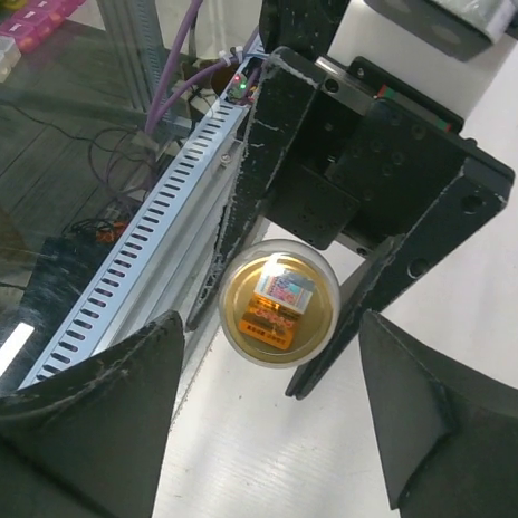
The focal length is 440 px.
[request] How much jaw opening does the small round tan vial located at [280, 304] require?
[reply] It's about 4.1 centimeters across.
